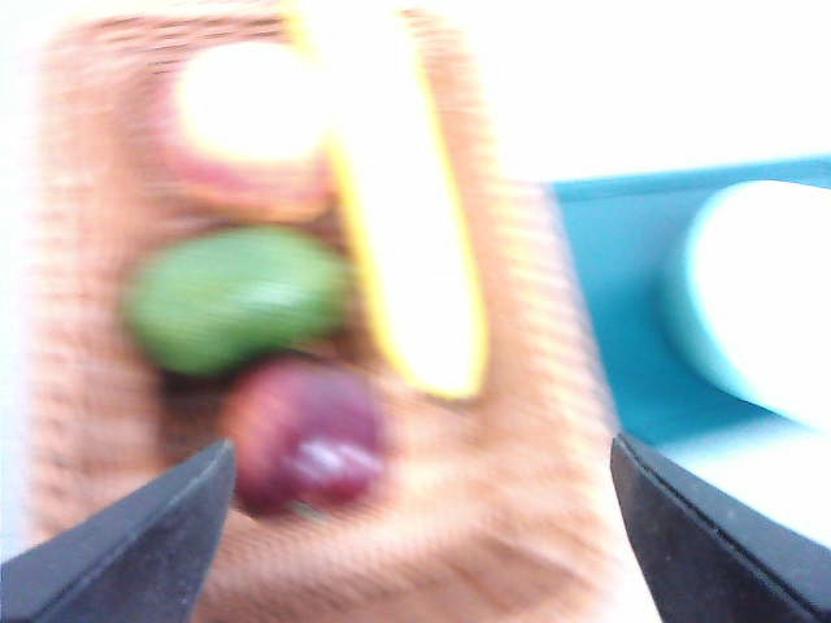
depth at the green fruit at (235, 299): 21.8 cm
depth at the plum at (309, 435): 20.4 cm
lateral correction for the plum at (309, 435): 4.1 cm to the left
